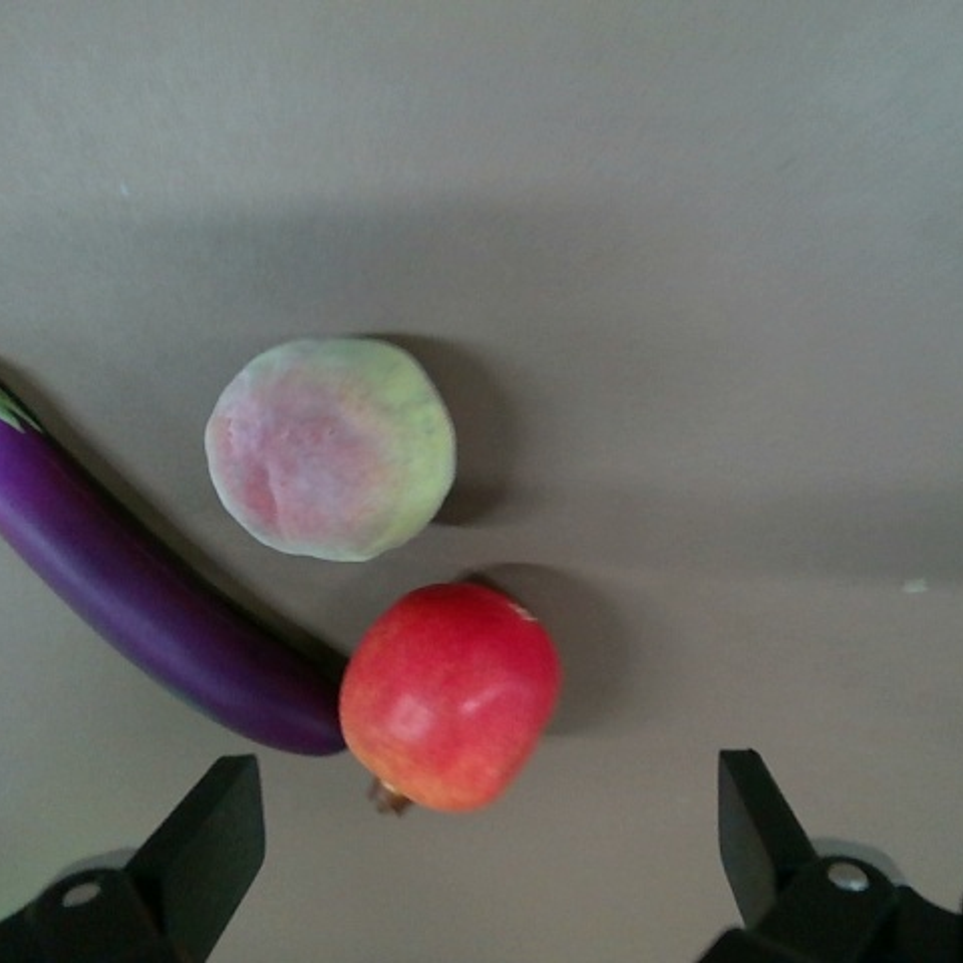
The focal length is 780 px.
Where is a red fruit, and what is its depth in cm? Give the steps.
Location: (452, 693)
Endpoints: (380, 783), (519, 604)
Size in pixels = √((519 - 380)² + (783 - 604)²) = 227 px
Physical size ≈ 7.6 cm
Depth = focal length × physical size / size in pixels = 780 × 7.6 / 227 = 26.1 cm
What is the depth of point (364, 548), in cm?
24.6
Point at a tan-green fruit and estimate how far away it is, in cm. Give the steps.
Location: (330, 448)
Endpoints: (205, 450), (456, 450)
Size in pixels = 456 - 205 = 251 px
Physical size ≈ 7.7 cm
Depth = focal length × physical size / size in pixels = 780 × 7.7 / 251 = 23.9 cm
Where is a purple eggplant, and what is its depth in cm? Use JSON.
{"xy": [117, 582], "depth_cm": 30.1}
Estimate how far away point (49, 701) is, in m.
0.369
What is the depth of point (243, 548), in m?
0.316
